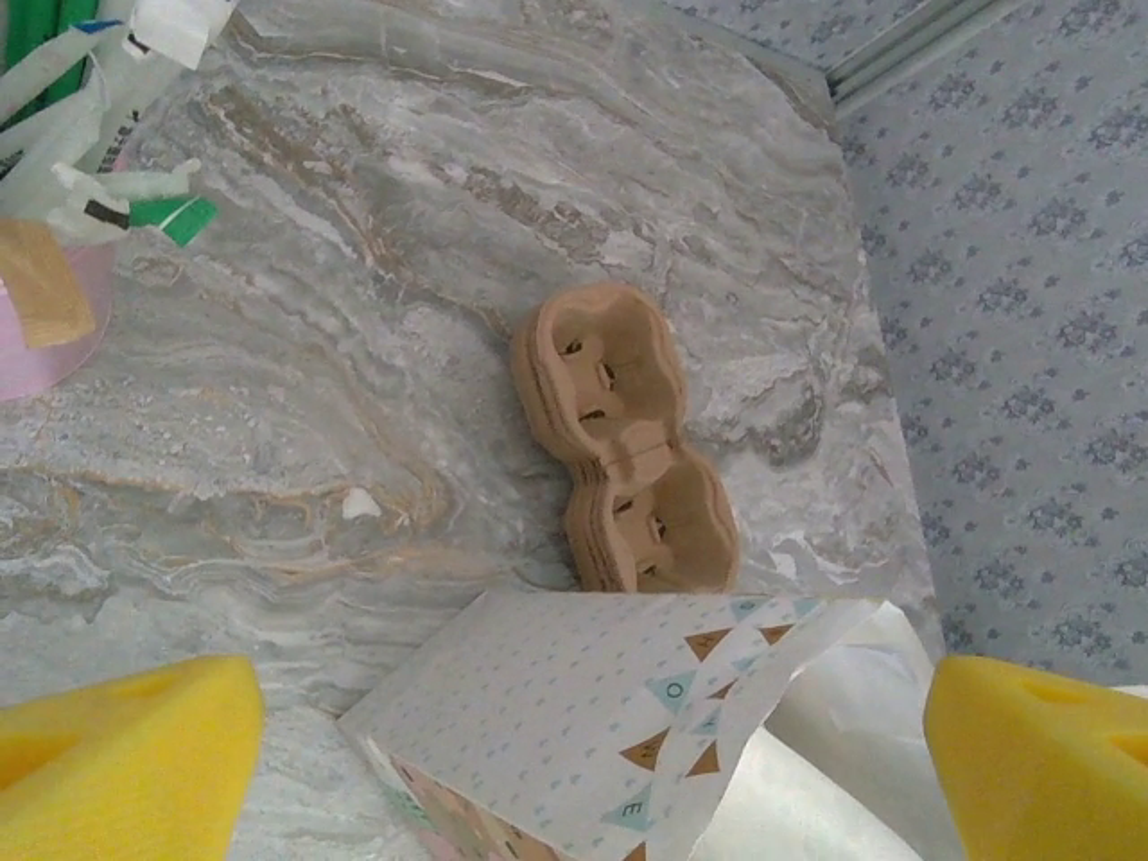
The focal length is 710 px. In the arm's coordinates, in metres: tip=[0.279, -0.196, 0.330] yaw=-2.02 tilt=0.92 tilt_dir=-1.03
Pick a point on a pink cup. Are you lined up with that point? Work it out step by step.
Pink cup: pixel (29, 372)
Spot straight below the gripper: (213, 651)
Offset right in the image: about -0.091 m
Offset up in the image: about 0.113 m
Image right, in the arm's axes = (cos(yaw), sin(yaw)) = (cos(-2.02), sin(-2.02)) = (-0.434, -0.901)
Image up, in the arm's axes = (-sin(yaw), cos(yaw)) = (0.901, -0.434)
Move = offset right * image right + offset up * image up = -0.091 * (-0.434, -0.901) + 0.113 * (0.901, -0.434) = (0.141, 0.033) m
New position = tip + move = (0.279, -0.196) + (0.141, 0.033) = (0.420, -0.163) m
Distance to move = sqrt(0.141^2 + 0.033^2) = 0.145 m
Lined up (within 0.02 m)? 0.145 >= 0.02, so no
